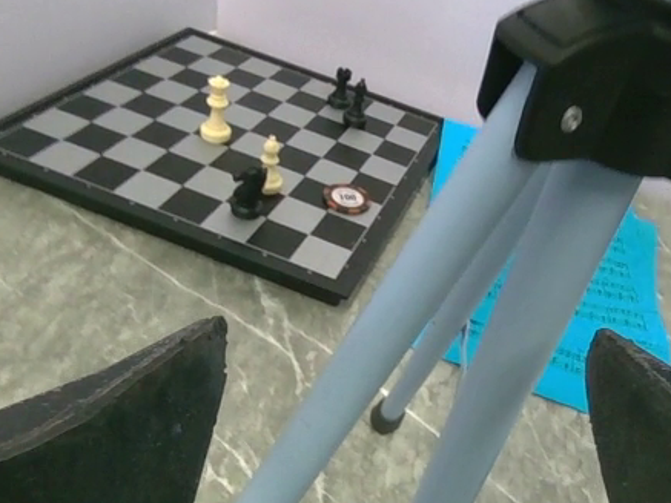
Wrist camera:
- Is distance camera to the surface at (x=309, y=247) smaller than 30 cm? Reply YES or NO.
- NO
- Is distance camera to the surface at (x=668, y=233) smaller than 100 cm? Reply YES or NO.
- YES
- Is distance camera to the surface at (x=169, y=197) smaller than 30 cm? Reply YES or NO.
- NO
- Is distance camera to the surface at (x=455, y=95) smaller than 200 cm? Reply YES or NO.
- YES
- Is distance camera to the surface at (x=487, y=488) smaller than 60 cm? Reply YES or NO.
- YES
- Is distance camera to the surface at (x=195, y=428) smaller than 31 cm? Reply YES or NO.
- YES
